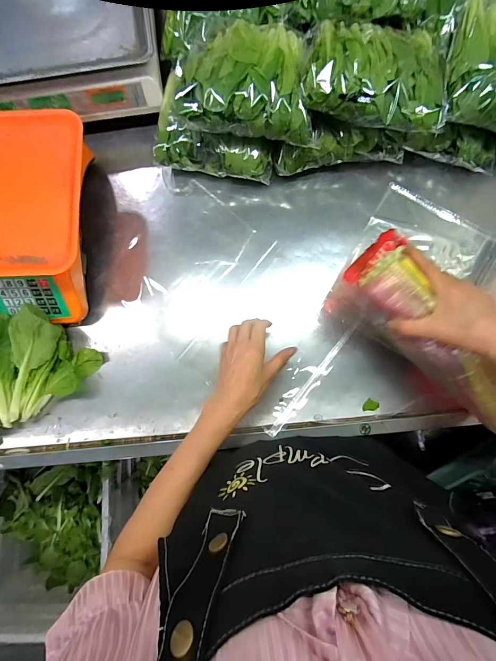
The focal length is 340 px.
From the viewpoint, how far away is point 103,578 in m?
0.301

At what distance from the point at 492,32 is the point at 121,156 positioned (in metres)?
0.570

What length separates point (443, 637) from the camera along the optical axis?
16.7 centimetres

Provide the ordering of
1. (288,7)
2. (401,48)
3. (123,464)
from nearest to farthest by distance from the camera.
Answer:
(401,48) → (288,7) → (123,464)

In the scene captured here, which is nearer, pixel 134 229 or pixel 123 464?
pixel 134 229

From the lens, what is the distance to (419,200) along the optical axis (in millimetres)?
564

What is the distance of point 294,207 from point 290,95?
0.165 metres

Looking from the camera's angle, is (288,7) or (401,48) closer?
(401,48)

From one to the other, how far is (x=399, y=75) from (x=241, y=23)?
230 mm

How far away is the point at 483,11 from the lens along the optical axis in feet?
1.482

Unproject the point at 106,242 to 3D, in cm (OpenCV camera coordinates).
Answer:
(-24.2, -15.0, 57.6)

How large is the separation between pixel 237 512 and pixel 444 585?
0.142 m

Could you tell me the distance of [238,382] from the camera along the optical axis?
0.417m

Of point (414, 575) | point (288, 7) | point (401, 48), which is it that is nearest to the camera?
point (414, 575)

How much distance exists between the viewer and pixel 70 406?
0.540m

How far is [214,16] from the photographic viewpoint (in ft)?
1.622

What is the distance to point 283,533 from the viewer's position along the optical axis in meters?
0.238

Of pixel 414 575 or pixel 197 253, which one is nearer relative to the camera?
pixel 414 575

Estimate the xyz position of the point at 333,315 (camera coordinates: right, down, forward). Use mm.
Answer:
(137, -23, 539)

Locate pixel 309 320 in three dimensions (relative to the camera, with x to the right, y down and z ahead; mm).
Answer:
(99, -16, 541)

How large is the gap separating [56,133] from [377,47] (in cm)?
44.6

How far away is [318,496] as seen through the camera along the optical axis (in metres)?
0.279

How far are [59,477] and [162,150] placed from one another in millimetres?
1066
